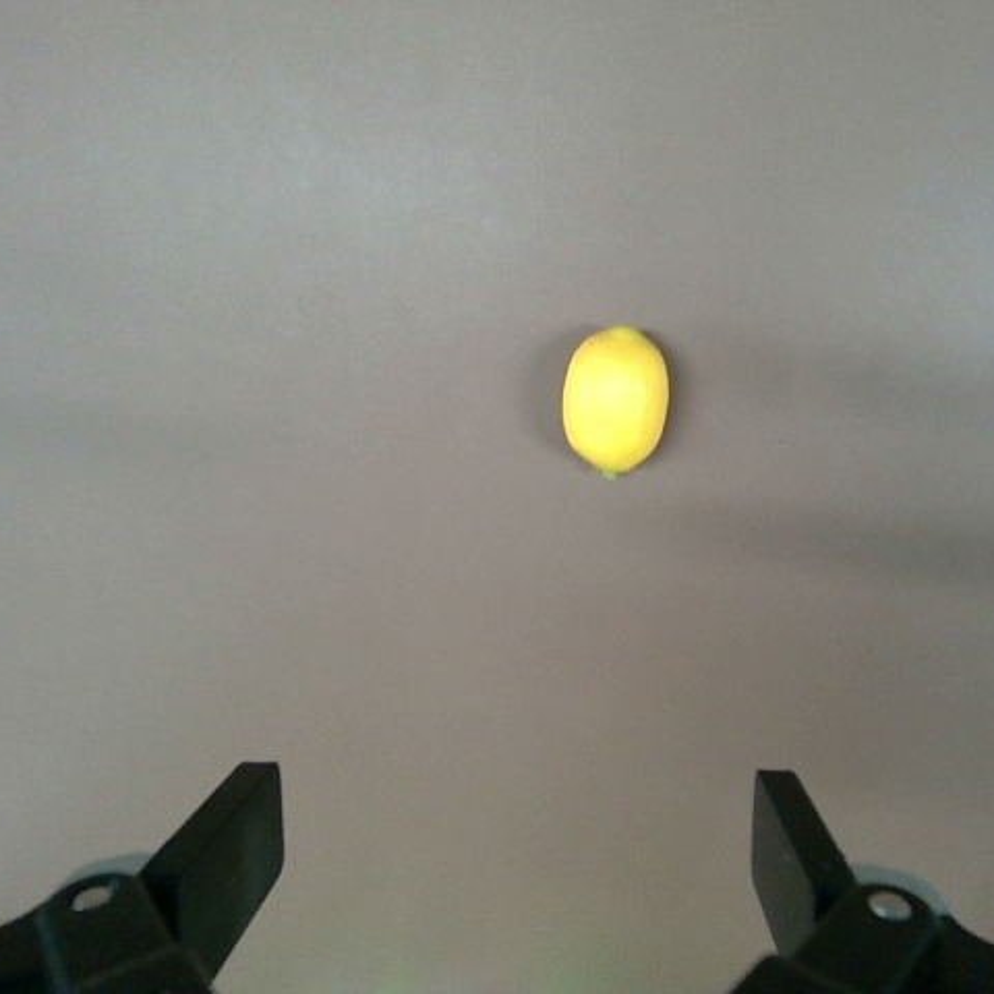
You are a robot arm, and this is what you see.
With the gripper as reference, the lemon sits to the right.
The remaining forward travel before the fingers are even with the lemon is 30 cm.
